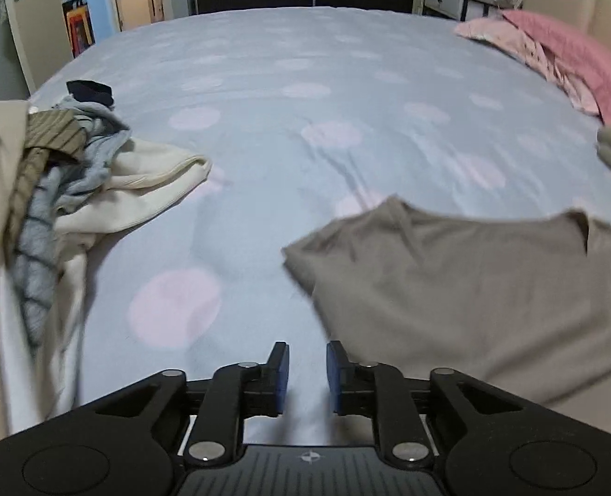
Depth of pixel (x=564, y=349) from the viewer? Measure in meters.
0.203
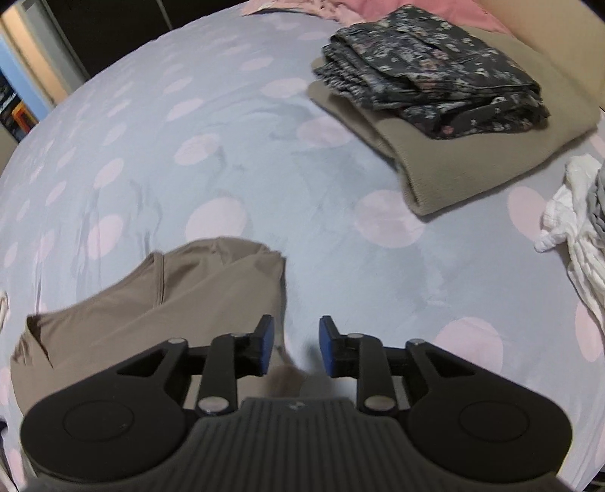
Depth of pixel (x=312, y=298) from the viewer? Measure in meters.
0.242
